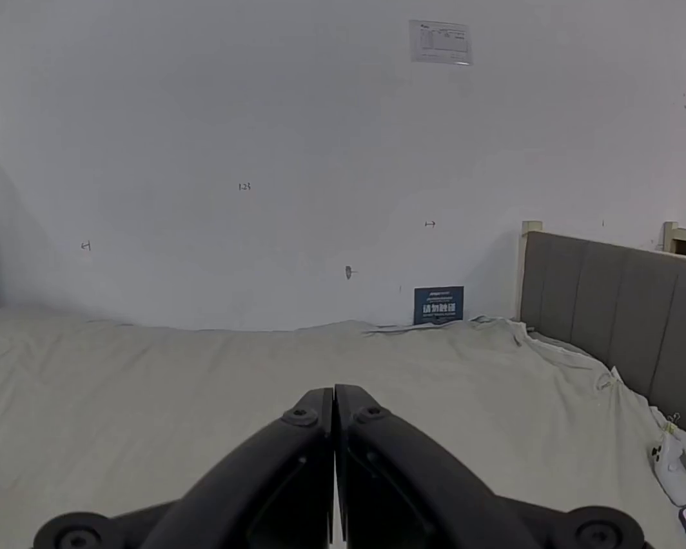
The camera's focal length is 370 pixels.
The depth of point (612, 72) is 1.08 m.
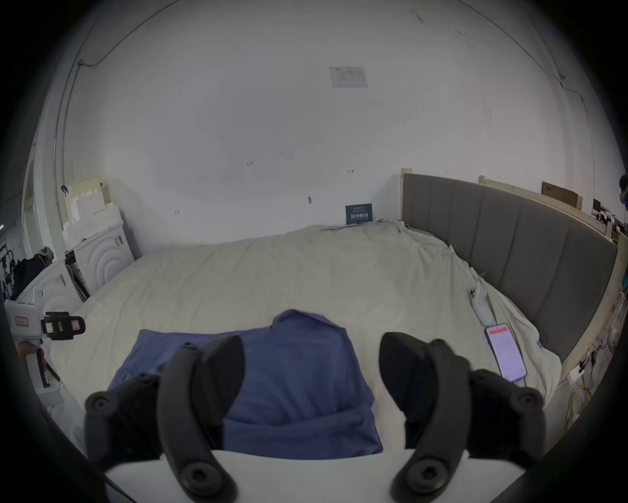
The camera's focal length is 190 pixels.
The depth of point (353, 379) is 0.29 m.
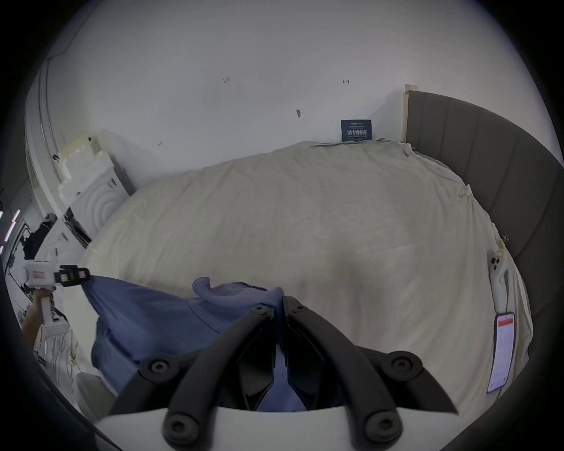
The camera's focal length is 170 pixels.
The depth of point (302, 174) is 0.55 m.
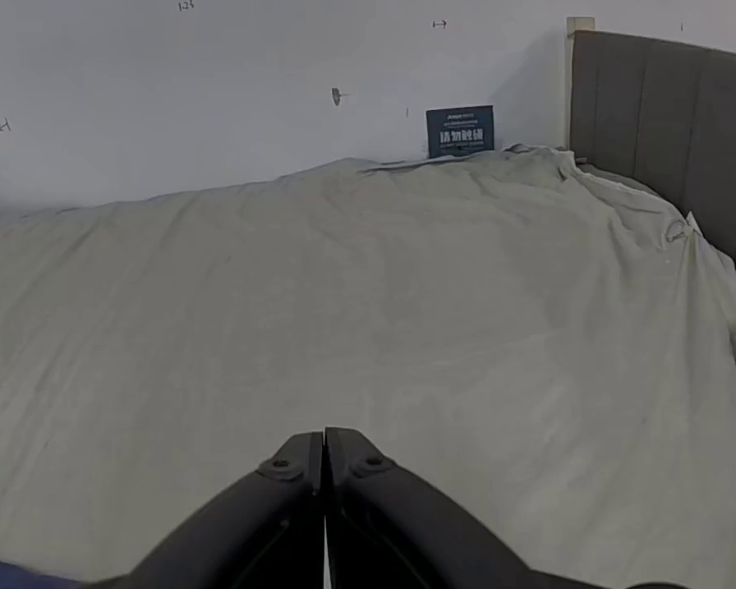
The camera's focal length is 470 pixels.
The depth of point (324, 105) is 1.07 m.
